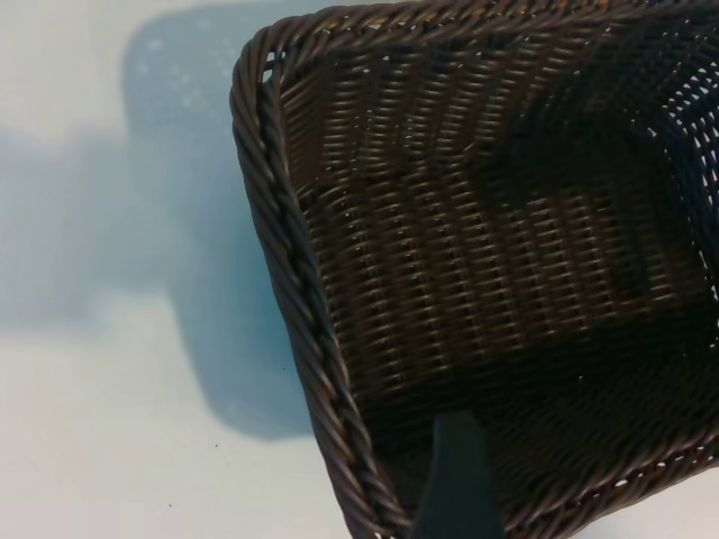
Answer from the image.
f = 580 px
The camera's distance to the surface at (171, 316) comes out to 18.1 cm.
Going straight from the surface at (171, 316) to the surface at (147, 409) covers 2.8 cm.
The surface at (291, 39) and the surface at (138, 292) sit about 9.2 cm from each other.
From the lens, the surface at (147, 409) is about 17.4 cm away.
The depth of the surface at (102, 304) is 17.5 cm.
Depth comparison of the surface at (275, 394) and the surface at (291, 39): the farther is the surface at (275, 394).
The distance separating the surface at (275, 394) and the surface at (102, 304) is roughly 5.9 cm.
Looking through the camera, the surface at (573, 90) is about 20.0 cm away.
